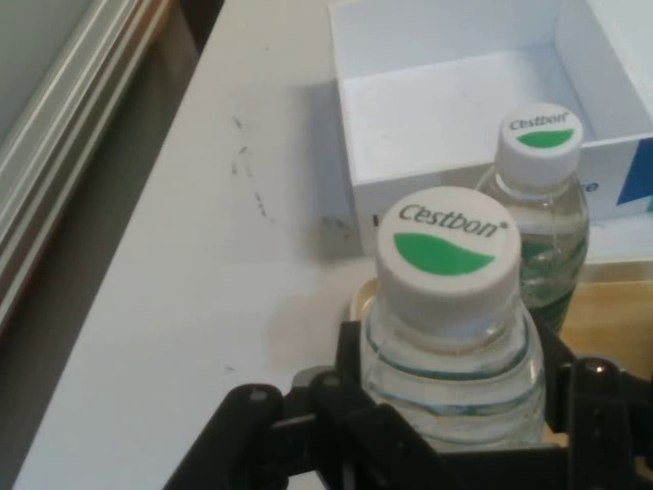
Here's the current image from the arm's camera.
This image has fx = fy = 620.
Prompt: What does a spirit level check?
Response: It checks whether a surface is level or upright.

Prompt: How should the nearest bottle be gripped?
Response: Grip it gently but firmly around the body and keep it upright so it isn't crushed or tipped.

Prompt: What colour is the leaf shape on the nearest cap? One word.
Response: Green

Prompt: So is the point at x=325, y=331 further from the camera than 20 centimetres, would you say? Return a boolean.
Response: True

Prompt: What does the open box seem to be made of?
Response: It seems to be made of cardboard.

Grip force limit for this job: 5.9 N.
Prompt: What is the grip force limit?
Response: The grip force limit is 5.9 N.

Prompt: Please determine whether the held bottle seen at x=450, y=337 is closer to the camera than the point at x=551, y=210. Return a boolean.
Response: True

